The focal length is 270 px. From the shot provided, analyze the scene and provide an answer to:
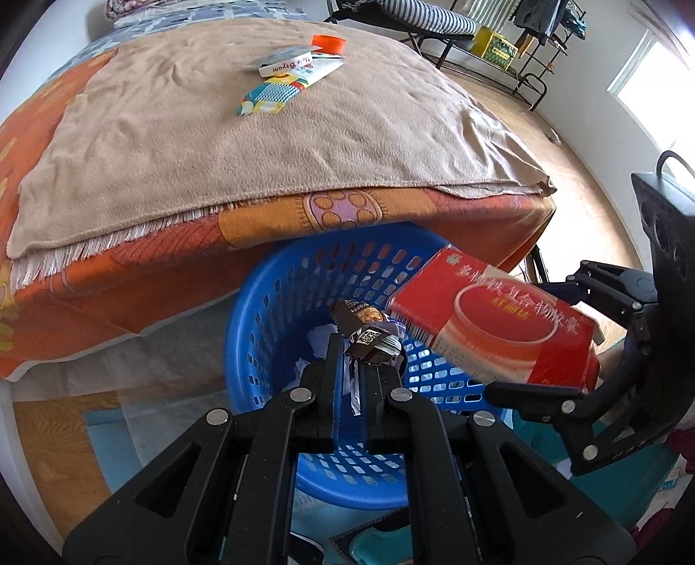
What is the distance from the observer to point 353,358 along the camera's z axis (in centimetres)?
10.6

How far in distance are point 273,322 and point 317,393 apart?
0.222 meters

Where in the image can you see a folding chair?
[416,21]

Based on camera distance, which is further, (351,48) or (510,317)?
(351,48)

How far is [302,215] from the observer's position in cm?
16.1

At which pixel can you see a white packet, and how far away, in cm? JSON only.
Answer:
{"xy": [286, 65], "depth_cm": 18.1}

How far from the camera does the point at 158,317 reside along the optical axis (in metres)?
0.224

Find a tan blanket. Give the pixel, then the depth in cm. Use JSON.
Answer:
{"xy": [243, 144], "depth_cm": 16.7}

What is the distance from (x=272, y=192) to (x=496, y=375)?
169mm

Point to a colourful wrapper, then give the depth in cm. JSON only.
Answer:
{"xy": [273, 93], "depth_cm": 17.5}

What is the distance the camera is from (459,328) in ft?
0.458

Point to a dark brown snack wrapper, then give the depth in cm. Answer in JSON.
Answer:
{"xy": [367, 332], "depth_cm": 11.4}

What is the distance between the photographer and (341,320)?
12.4 cm

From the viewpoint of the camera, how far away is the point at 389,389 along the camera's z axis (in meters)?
0.083

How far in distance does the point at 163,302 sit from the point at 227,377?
110 mm

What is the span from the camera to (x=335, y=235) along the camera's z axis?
23.7 centimetres

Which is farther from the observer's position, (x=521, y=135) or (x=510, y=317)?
(x=521, y=135)

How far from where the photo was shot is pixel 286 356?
0.362 meters

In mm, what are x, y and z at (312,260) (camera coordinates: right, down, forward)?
(-35, -14, 257)

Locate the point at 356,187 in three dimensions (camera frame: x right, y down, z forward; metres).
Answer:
(0.006, -0.062, 0.185)

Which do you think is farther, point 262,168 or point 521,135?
point 521,135

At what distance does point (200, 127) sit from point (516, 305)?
26.0 cm

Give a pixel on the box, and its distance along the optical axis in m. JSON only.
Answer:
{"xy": [499, 330], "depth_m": 0.134}
